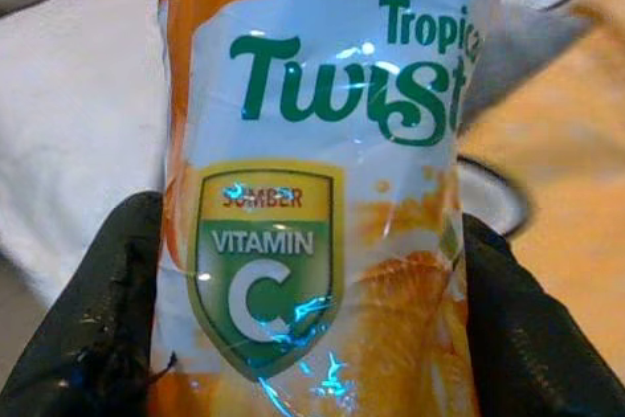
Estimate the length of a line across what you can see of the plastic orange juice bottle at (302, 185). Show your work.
Real size ≈ 3.6 cm
Edges: (168, 182), (455, 189)
Apparent size = √((455 − 168)² + (189 − 182)²) = 287 px
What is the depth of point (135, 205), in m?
0.083
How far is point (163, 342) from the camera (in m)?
0.062
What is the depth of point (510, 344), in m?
0.064
